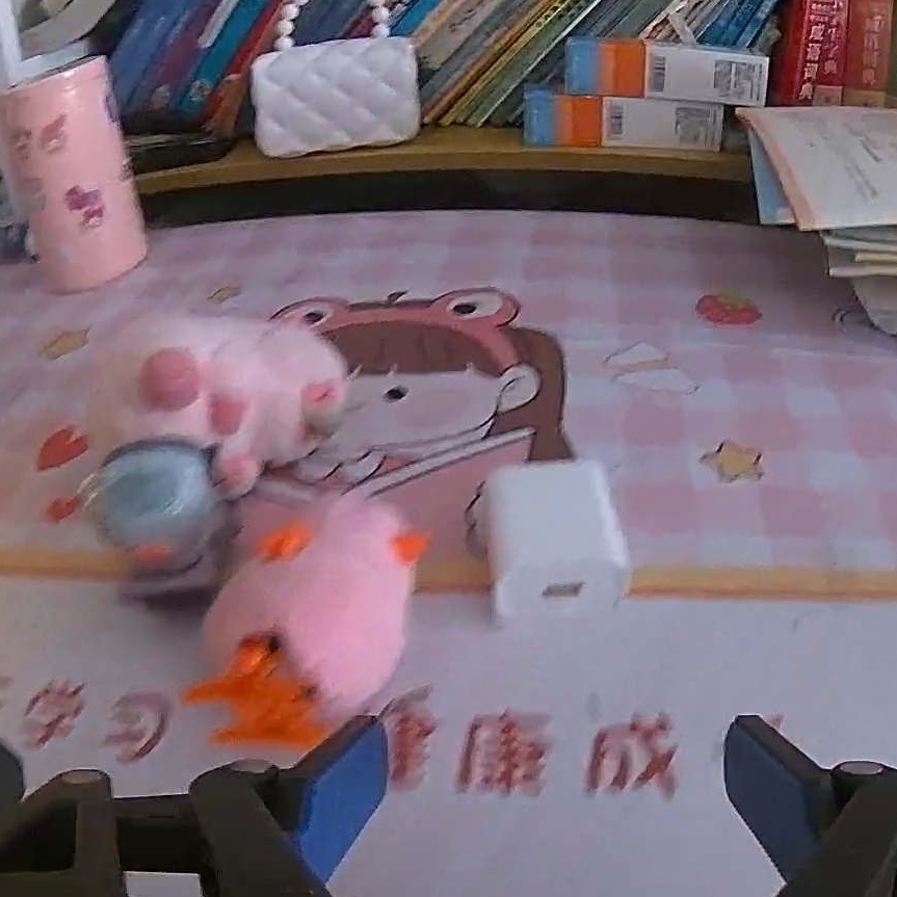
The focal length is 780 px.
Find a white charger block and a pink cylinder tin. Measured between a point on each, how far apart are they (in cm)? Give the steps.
White charger block: pixel (560, 543), depth ≈ 24.9 cm
Pink cylinder tin: pixel (67, 168), depth ≈ 40.0 cm
Difference in the image plane ≈ 41.1 cm
Depth difference = 40.0 - 24.9 = 15.1 cm
Total distance = √(difference in the image plane² + depth difference²) = √(41.1² + 15.1²) = 43.8 cm
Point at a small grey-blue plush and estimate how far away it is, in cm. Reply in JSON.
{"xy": [160, 506], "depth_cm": 22.0}
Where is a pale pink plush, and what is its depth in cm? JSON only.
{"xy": [217, 376], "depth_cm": 25.5}
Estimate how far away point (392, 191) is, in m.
0.540
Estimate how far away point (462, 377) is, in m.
0.362
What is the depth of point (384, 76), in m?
0.483
